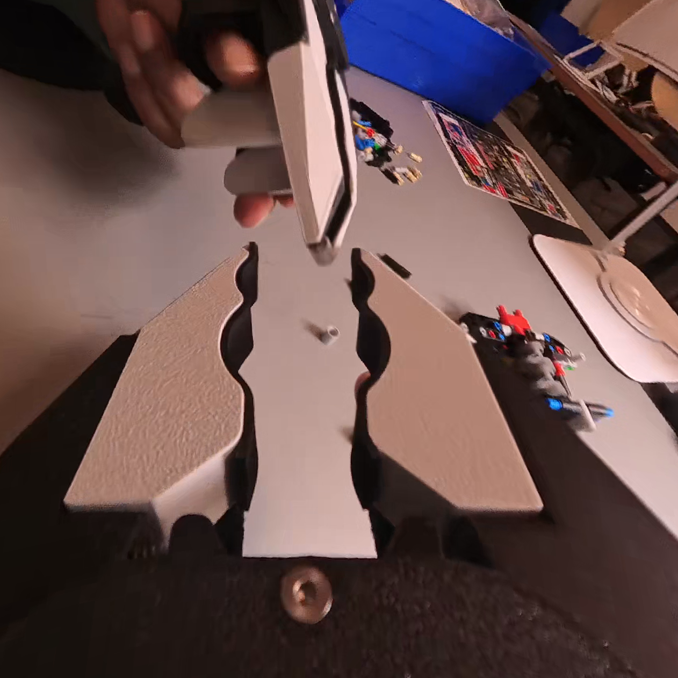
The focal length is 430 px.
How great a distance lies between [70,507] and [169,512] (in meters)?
0.014

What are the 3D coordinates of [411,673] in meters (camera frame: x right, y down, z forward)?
(0.007, 0.033, 0.049)

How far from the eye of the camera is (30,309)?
161mm

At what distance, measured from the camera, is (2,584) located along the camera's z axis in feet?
0.179

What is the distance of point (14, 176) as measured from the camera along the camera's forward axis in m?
0.184

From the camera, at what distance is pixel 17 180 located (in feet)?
0.604

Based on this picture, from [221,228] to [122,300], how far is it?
0.076 meters

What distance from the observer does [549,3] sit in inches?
131.24

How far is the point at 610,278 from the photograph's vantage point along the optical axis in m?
0.487

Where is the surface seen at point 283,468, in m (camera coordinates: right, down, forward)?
(-0.024, 0.051, 0.186)

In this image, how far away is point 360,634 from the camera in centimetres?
5.1

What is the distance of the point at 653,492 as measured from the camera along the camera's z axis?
31.9cm

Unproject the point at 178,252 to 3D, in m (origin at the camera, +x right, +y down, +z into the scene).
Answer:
(-0.084, -0.046, 0.212)

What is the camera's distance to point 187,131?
15.4 cm
